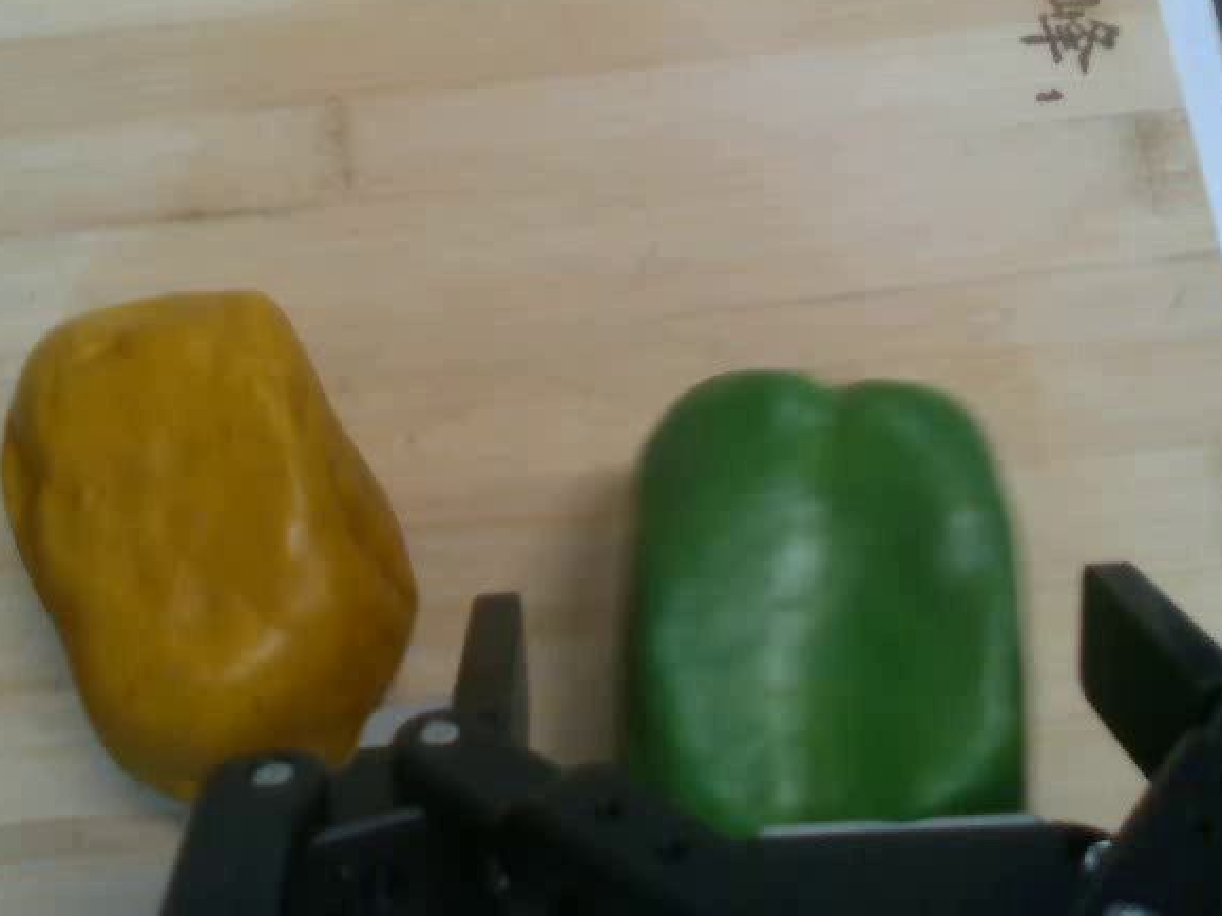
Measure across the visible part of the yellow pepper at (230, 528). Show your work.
Real size ≈ 5.7 cm
Opposite edges: (44, 608), (370, 469)
Size in pixels = √((370 - 44)² + (608 - 469)²) = 354 px
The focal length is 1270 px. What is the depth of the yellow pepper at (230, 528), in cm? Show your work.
Depth = focal length · real size / size in pixels = 1270 · 5.7 / 354 = 20.4 cm
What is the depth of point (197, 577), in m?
0.20
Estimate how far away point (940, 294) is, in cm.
26.3
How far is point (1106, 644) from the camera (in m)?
0.17
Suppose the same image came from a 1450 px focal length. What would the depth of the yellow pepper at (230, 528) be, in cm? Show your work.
Depth = focal length · real size / size in pixels = 1450 · 5.7 / 354 = 23.3 cm
